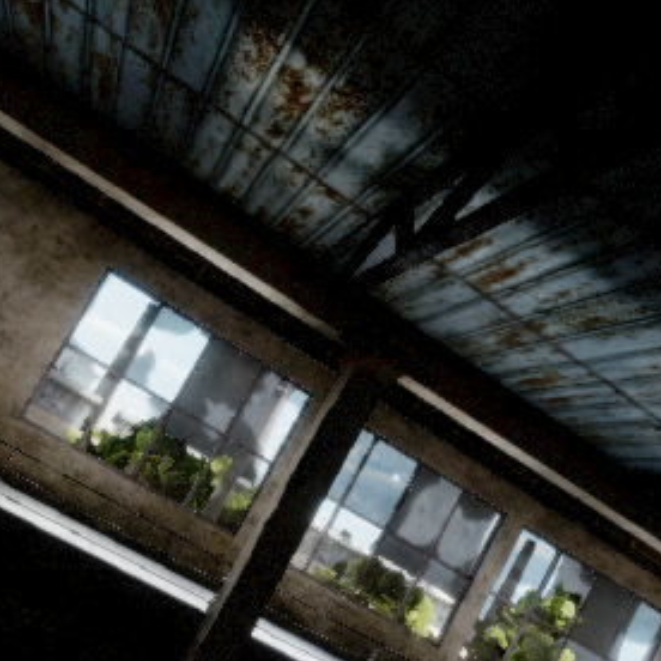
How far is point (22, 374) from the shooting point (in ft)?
36.0

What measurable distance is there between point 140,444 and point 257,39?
19.5 meters

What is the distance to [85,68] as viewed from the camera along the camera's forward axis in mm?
10838

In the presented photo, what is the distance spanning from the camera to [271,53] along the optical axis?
8.48 meters

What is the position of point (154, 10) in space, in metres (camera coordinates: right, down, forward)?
(-1.93, -3.37, 8.85)

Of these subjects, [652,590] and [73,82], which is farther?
[652,590]

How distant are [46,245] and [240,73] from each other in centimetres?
420

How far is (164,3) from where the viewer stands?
8642mm

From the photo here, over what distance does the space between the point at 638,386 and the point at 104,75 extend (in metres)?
8.43

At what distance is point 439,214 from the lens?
761cm

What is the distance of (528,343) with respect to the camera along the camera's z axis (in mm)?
11532

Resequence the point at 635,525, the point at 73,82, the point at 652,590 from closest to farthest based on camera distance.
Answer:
the point at 635,525, the point at 73,82, the point at 652,590

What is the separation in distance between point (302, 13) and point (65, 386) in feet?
159

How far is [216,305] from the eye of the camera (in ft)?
39.5

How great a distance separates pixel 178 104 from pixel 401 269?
13.9 feet

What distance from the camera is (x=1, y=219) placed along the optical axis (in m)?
11.2

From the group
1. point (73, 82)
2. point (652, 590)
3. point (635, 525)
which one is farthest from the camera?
point (652, 590)

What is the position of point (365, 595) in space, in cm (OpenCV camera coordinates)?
(131, 1024, 2844)

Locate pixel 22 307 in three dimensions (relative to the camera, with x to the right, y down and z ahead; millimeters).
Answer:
(-4501, -292, 11119)

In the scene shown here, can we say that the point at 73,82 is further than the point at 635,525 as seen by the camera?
Yes

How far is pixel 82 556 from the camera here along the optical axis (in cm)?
868

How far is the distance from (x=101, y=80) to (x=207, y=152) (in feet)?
5.43
